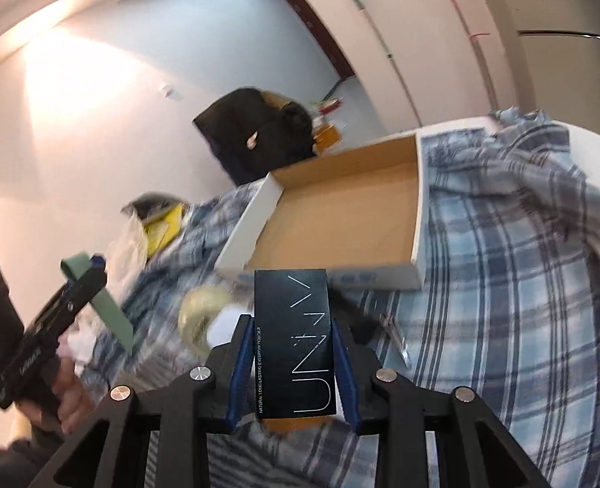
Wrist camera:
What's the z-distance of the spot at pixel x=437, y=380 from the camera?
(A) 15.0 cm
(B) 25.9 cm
(A)

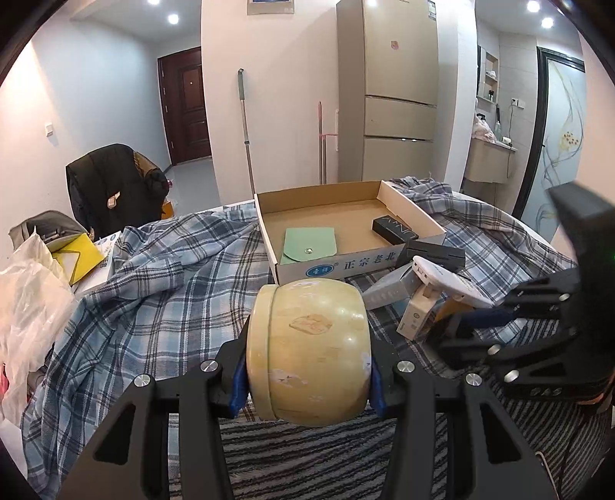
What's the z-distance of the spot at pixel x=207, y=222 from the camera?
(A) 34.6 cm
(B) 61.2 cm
(A)

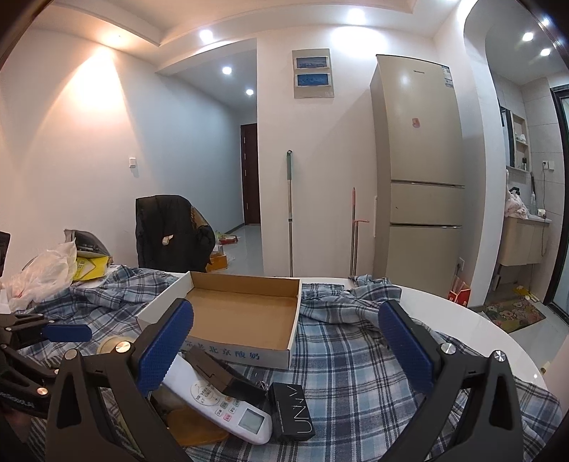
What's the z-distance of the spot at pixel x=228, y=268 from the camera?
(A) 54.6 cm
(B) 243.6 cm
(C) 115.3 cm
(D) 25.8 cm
(B)

